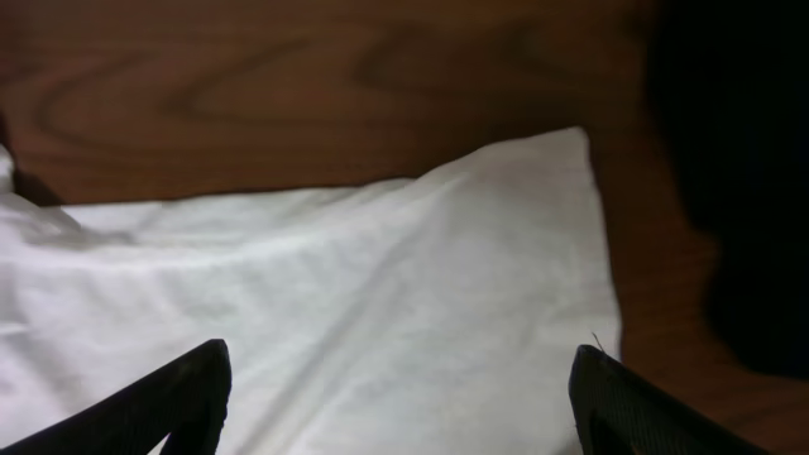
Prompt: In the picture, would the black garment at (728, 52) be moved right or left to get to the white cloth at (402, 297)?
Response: Left

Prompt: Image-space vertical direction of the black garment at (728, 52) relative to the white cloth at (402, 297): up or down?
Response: Up

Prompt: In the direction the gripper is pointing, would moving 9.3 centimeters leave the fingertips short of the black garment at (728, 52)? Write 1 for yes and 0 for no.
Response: 1

